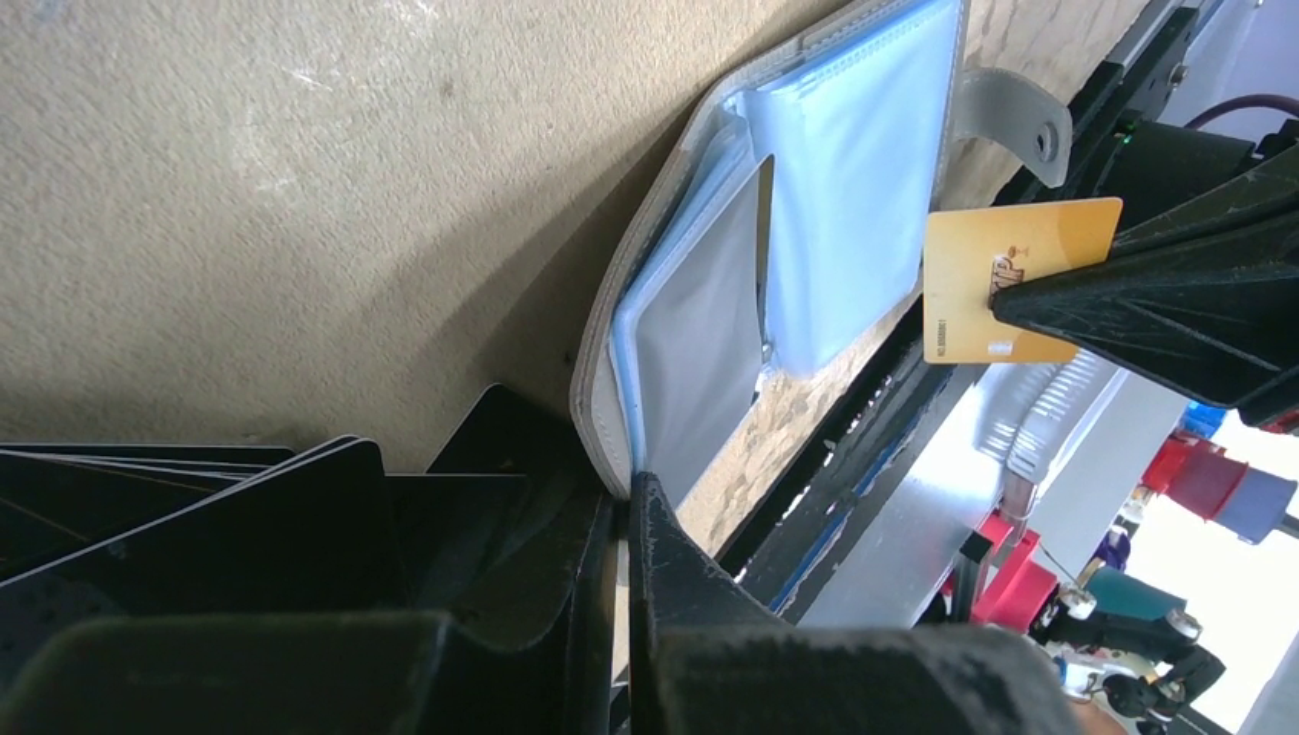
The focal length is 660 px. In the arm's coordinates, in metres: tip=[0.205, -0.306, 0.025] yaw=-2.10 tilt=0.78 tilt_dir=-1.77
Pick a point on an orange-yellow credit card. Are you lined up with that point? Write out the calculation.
Orange-yellow credit card: at (1004, 245)
Going straight down, the gripper lands at: (575, 442)
Error right in the image: about 0.149 m
Error up in the image: about 0.019 m
Image right, in the arm's axes = (cos(yaw), sin(yaw)) = (cos(-2.10), sin(-2.10)) = (-0.505, -0.863)
Image up, in the arm's axes = (-sin(yaw), cos(yaw)) = (0.863, -0.505)
Move = error right * image right + error up * image up = 0.149 * (-0.505, -0.863) + 0.019 * (0.863, -0.505) = (-0.059, -0.138) m
New position = tip + move = (0.205, -0.306) + (-0.059, -0.138) = (0.146, -0.444) m
Length of the move = sqrt((-0.059)^2 + (-0.138)^2) = 0.150 m
Lined up (within 0.02 m)? 0.150 >= 0.02, so no
